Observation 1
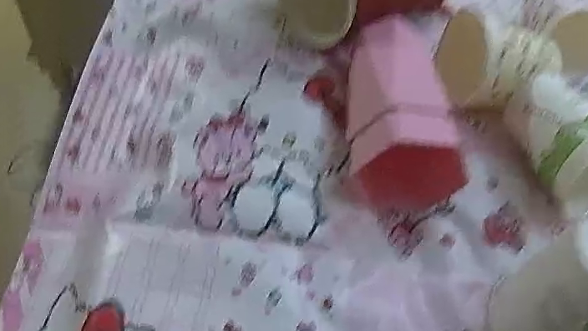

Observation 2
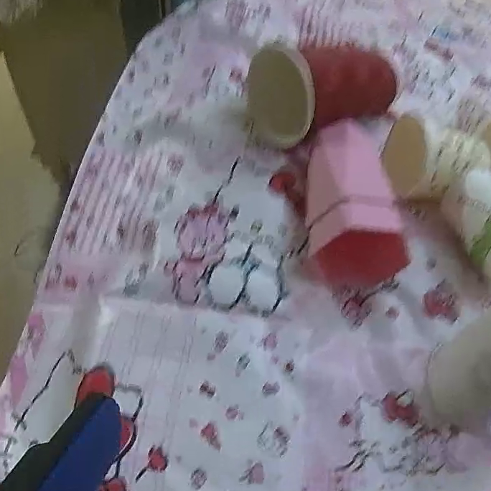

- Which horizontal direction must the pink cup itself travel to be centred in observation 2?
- left
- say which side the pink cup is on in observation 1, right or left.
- right
